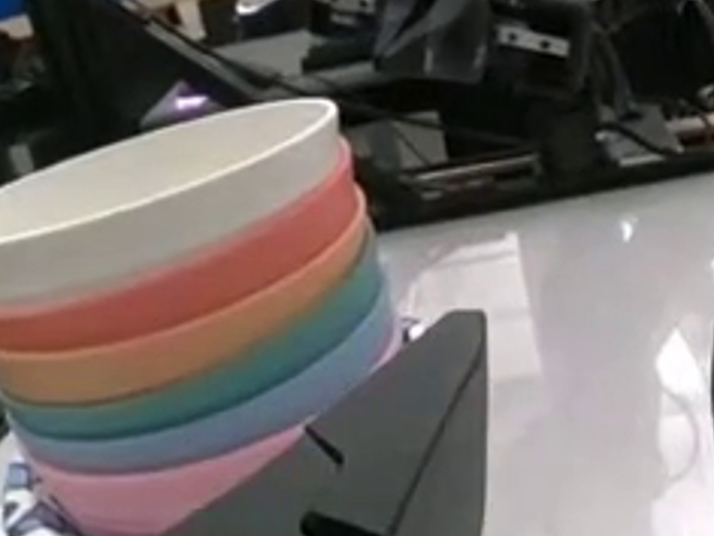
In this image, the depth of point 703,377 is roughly 43.3cm.
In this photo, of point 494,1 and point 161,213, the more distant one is point 494,1.
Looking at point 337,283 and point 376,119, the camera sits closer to point 337,283.
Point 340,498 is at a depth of 6.7cm.
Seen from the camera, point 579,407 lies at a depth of 42.5cm.
